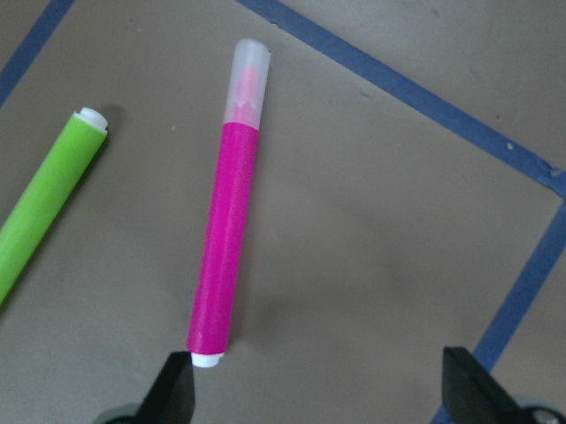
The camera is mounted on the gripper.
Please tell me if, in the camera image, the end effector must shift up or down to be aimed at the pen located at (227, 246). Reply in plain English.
To face the pen located at (227, 246) head-on, the arm should shift in its camera frame up.
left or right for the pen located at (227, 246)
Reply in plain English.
With respect to the fingers, the pen located at (227, 246) is located on the left.
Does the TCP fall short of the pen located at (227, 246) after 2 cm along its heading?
no
